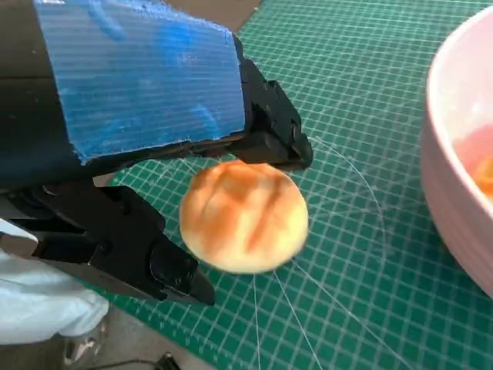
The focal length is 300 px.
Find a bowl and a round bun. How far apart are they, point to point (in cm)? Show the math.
Bowl: pixel (459, 88), depth ≈ 16.7 cm
Round bun: pixel (243, 212), depth ≈ 16.3 cm
Gap in the image plane ≈ 13.8 cm
Depth gap = 16.7 − 16.3 = 0.4 cm
Straight-line distance = √(gap in the image plane² + depth gap²) = √(13.8² + 0.4²) = 13.8 cm
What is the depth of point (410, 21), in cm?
30.7
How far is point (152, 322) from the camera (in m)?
0.182
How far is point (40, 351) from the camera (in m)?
0.842
